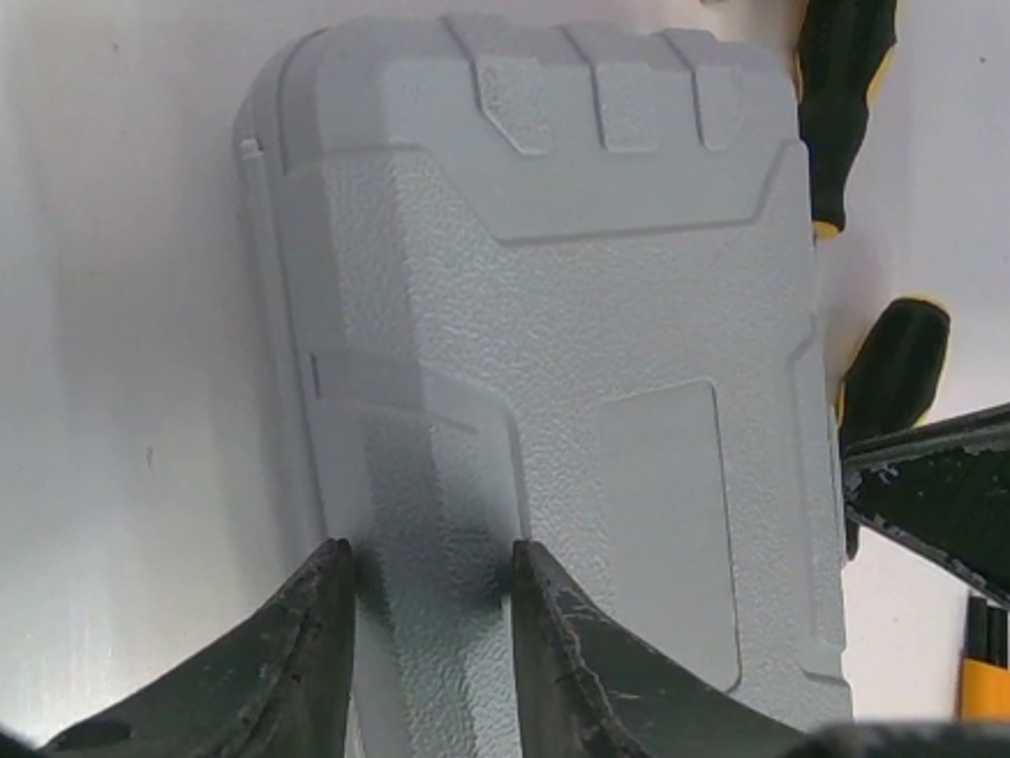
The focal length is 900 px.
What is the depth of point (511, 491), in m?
0.149
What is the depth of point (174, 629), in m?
0.168
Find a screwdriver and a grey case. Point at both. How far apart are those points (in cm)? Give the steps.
Screwdriver: at (890, 382), depth: about 26.4 cm
Grey case: at (532, 239), depth: about 15.0 cm
Difference across the image: about 11.8 cm
Depth difference = 26.4 - 15.0 = 11.4 cm
Straight-line distance = sqrt(difference across the image^2 + depth difference^2) = sqrt(11.8^2 + 11.4^2) = 16.4 cm
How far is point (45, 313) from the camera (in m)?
0.154
